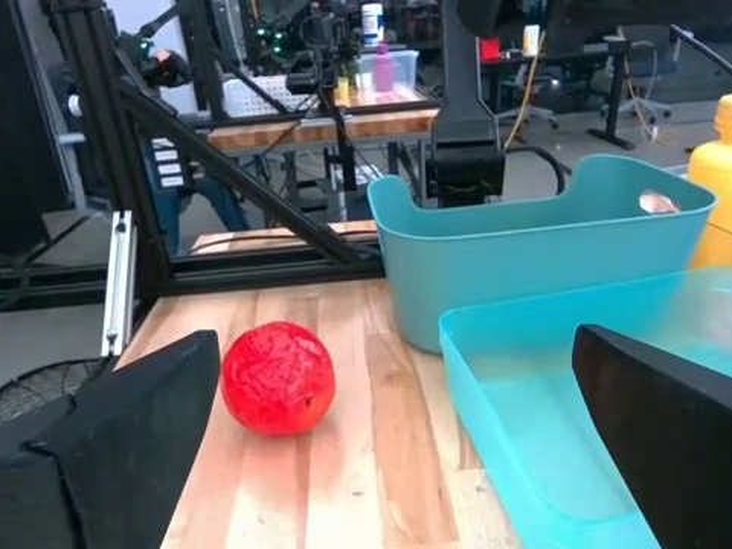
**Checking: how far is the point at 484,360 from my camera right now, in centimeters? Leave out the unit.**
39.5

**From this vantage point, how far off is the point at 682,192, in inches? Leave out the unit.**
16.4

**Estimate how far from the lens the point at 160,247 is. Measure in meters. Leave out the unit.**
0.544

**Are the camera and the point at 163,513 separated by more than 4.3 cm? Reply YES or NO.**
YES

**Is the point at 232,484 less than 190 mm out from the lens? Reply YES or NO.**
NO

